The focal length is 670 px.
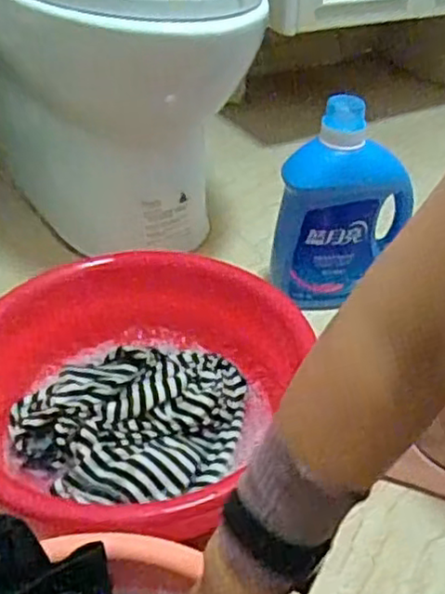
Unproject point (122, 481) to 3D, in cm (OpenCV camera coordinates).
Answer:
(-9.7, 18.2, 69.7)

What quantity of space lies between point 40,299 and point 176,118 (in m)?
0.312

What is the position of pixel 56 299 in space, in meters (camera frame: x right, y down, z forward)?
(-0.184, 0.001, 0.770)

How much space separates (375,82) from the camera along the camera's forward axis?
4.417ft

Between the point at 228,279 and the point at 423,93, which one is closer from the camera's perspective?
the point at 228,279

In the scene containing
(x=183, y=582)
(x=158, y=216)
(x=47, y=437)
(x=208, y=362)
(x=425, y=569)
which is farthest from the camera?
(x=158, y=216)

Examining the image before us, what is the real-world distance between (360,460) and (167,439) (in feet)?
1.185

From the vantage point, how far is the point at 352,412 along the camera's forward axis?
15.08 inches

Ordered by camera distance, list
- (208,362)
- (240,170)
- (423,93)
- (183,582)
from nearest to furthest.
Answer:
(183,582), (208,362), (240,170), (423,93)

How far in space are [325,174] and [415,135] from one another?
25.52 inches

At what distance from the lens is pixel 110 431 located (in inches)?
28.52

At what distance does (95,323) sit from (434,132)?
3.001 ft

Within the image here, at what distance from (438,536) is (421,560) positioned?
0.107ft

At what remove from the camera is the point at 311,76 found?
4.141 feet

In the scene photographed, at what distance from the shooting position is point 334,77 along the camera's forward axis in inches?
50.74

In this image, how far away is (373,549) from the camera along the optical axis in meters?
0.674

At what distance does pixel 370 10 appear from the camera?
1.177 meters

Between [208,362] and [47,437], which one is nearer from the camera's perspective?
[47,437]

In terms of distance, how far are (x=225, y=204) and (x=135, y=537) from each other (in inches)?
26.67

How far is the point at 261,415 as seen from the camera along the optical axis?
2.561 feet

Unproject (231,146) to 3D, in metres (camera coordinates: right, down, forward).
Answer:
(0.021, -0.311, 1.353)

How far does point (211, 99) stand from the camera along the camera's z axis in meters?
0.855
